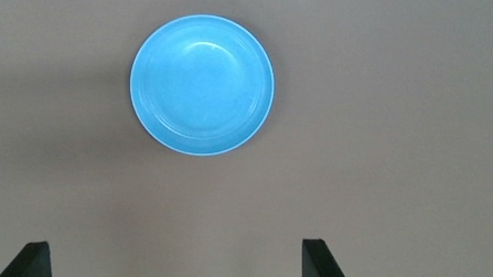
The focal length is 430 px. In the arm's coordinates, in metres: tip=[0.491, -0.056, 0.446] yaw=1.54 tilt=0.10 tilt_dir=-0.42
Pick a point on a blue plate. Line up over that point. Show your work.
Blue plate: pixel (203, 84)
Going straight down, the gripper lands at: (205, 68)
Error right in the picture ≈ -0.003 m
Error up in the picture ≈ -0.022 m
Picture right, in the arm's axes = (cos(yaw), sin(yaw)) = (cos(1.54), sin(1.54)) = (0.031, 1.000)
Picture up, in the arm's axes = (-sin(yaw), cos(yaw)) = (-1.000, 0.031)
Move = error right × picture right + error up × picture up = -0.003 × (0.031, 1.000) + (-0.022) × (-1.000, 0.031) = (0.022, -0.004) m
Goal = tip + move = (0.491, -0.056) + (0.022, -0.004) = (0.513, -0.060) m
Distance to move = √(0.022² + (-0.004)²) = 0.022 m
Lined up before the move (within 0.02 m)? 0.022 ≥ 0.02, so no
